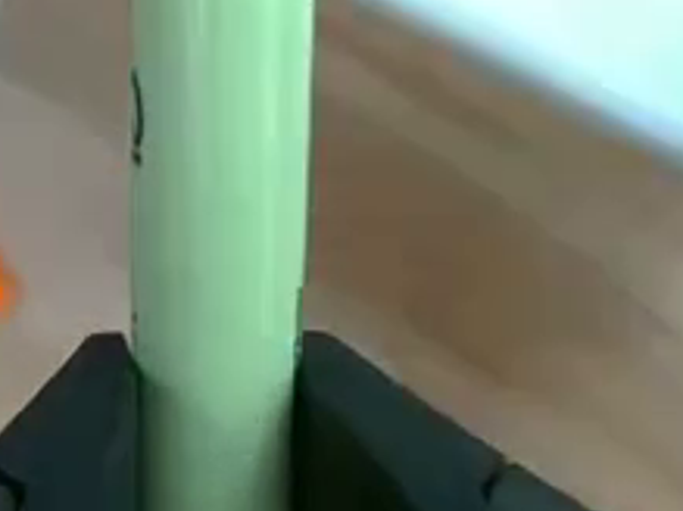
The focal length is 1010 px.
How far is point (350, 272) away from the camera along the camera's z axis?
22.0cm

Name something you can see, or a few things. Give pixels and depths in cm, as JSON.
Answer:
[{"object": "light green marker", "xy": [219, 14], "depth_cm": 8.6}]

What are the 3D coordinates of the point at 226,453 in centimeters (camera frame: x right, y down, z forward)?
(-1.1, 1.8, 9.3)

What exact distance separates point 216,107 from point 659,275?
0.496 feet

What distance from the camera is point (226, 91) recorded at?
8.7cm

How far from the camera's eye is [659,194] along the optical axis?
0.22m

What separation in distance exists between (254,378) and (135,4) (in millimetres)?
36

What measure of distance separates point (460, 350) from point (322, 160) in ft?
0.16

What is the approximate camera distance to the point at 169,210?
0.293 ft

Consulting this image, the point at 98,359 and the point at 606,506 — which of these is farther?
the point at 606,506

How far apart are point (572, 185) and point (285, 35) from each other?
0.455ft

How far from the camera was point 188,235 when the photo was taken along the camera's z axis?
0.09m

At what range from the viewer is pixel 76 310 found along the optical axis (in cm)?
22.2

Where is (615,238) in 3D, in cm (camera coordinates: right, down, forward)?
(5.3, -0.4, 21.9)

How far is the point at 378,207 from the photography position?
219 mm

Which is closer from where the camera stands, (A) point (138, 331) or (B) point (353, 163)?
(A) point (138, 331)

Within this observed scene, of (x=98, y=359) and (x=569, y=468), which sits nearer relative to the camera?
(x=98, y=359)

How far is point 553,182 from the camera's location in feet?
0.71
